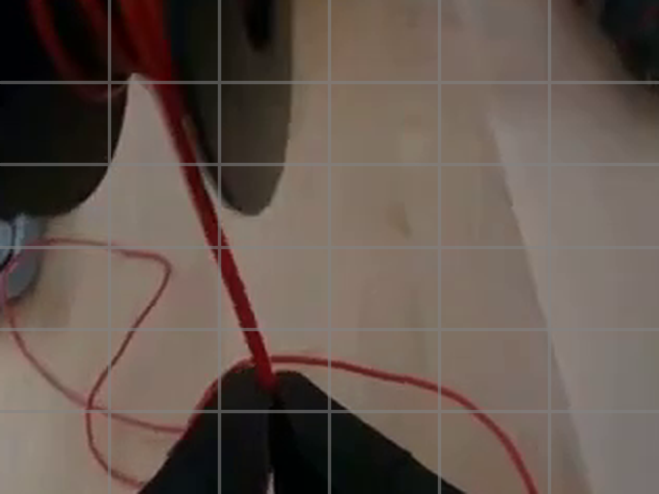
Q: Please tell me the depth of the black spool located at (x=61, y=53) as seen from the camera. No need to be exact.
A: 8 cm
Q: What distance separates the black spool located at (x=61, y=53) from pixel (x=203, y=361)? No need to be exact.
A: 22 cm
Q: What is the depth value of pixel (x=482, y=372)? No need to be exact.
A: 26 cm
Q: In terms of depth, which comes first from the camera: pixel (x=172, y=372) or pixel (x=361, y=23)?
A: Pixel (x=172, y=372)
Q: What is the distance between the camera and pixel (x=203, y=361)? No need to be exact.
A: 29 cm
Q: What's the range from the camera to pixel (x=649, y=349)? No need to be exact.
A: 26 cm
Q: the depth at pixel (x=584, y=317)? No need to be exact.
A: 27 cm
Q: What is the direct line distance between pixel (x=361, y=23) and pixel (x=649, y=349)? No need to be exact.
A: 25 cm
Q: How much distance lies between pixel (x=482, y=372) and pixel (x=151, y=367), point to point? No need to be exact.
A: 14 cm
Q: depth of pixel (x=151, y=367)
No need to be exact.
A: 30 cm
